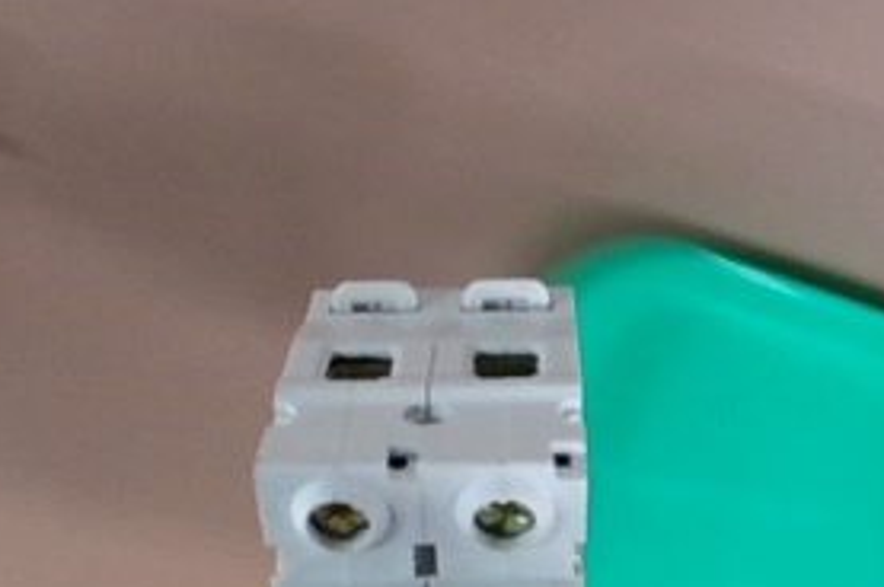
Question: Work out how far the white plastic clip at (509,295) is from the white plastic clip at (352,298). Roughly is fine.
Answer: 2cm

